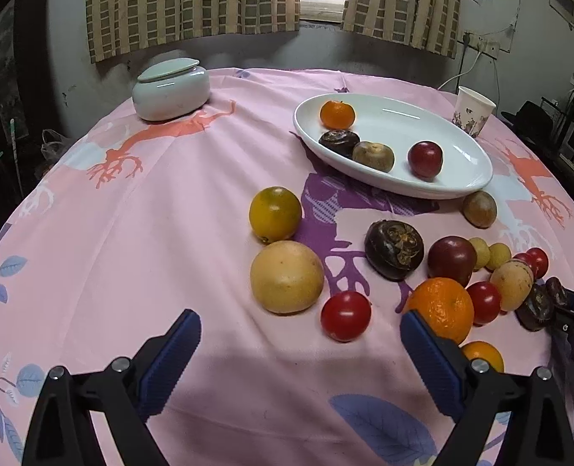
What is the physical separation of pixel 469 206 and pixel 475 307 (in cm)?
12.3

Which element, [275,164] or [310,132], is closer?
[275,164]

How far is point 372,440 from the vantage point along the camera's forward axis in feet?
0.33

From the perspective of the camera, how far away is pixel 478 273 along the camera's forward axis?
0.575 ft

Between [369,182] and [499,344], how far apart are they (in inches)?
6.90

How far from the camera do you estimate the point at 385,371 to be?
0.13 meters

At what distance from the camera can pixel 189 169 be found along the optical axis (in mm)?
256

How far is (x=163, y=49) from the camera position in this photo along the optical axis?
31.68 inches

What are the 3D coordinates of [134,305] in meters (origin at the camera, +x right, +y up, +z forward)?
(-0.106, -0.049, 0.152)

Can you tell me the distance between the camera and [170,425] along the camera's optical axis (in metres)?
0.10

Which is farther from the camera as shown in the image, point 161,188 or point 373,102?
point 373,102

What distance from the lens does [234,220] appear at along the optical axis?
8.20 inches

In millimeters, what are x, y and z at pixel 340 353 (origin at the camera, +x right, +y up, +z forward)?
(31, -71, 139)

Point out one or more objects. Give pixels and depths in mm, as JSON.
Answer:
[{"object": "orange", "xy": [443, 308], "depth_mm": 119}, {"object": "paper cup", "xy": [473, 112], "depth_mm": 302}, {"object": "white oval plate", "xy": [447, 131], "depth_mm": 315}, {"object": "red tomato", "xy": [346, 315], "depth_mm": 134}, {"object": "lidded pale ceramic jar", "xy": [171, 91], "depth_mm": 324}, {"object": "large yellow fruit", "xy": [287, 277], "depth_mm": 143}]

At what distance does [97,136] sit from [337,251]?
0.41 meters

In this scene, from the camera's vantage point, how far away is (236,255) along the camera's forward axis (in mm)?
186

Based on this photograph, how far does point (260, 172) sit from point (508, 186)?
331mm

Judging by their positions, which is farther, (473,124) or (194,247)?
(473,124)
